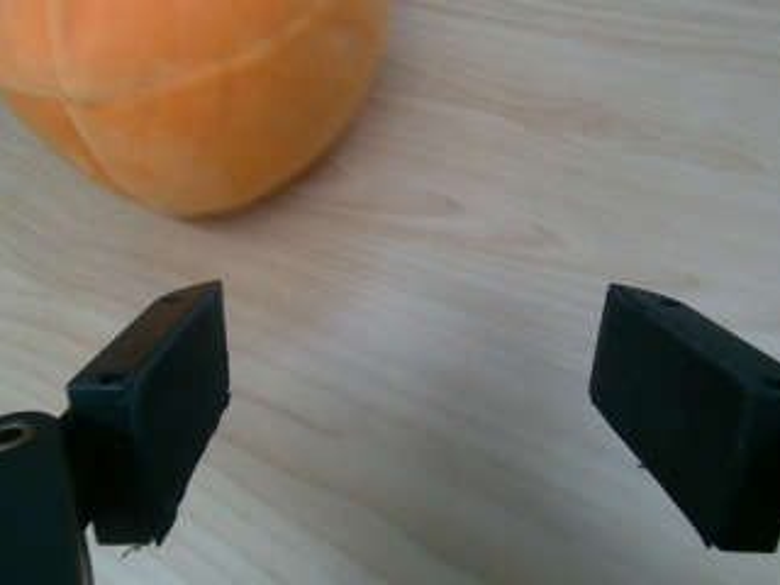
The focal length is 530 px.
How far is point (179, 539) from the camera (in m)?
0.15
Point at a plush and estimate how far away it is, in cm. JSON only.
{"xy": [191, 96], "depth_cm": 13.8}
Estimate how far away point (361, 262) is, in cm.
19.4
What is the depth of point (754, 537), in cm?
6.9
